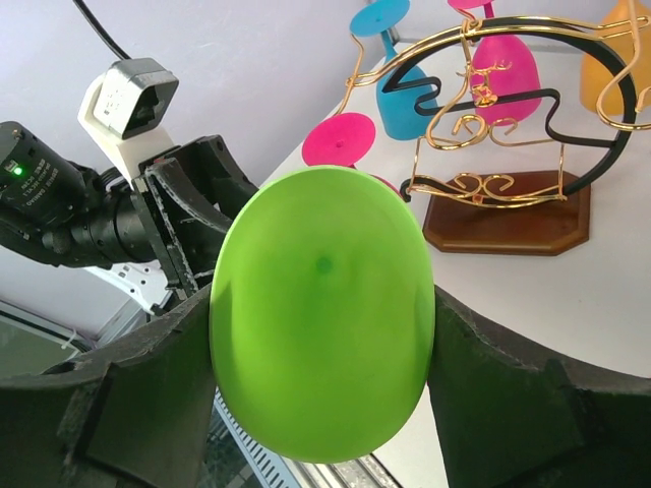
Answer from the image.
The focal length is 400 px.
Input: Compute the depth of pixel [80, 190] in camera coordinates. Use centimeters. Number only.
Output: 28.7
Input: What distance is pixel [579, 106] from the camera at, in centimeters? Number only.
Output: 61.2
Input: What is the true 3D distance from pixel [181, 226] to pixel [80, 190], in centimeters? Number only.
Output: 9.2
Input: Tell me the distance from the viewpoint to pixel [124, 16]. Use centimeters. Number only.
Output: 67.6
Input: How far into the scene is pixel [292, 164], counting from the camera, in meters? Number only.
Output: 0.879
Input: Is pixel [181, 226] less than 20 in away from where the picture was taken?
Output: Yes
